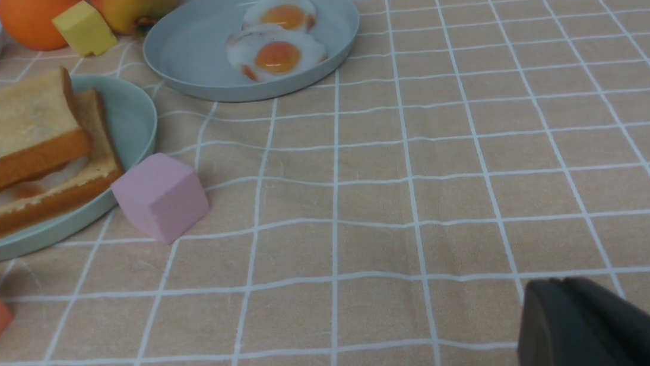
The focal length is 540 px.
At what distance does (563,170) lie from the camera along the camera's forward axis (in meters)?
0.358

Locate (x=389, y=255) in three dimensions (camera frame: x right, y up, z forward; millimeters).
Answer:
(38, -43, 318)

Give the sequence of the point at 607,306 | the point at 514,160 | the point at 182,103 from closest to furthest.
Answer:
1. the point at 607,306
2. the point at 514,160
3. the point at 182,103

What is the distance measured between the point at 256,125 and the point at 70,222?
0.152 meters

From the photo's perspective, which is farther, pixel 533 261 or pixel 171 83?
pixel 171 83

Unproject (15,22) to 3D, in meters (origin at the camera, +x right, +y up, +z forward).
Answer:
(-0.295, 0.153, 0.521)

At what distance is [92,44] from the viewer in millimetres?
517

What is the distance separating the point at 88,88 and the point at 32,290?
20.5 cm

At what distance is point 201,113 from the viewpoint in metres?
0.443

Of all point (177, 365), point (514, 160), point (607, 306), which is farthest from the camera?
point (514, 160)

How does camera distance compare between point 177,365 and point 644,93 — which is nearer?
point 177,365

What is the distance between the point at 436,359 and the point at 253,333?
0.096m

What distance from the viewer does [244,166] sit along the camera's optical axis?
0.383 m

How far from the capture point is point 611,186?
0.342 metres

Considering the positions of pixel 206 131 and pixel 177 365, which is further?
pixel 206 131

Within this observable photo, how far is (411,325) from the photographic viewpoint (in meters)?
0.282

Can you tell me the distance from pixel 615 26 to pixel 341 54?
0.836 feet

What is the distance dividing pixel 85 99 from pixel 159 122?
62 mm

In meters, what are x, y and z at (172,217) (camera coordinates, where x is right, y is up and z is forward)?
(-0.094, -0.021, 0.334)

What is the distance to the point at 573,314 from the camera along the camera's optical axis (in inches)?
3.96

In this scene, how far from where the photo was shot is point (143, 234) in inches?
13.74

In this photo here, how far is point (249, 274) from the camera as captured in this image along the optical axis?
31.7cm

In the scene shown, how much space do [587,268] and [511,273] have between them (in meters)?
0.042
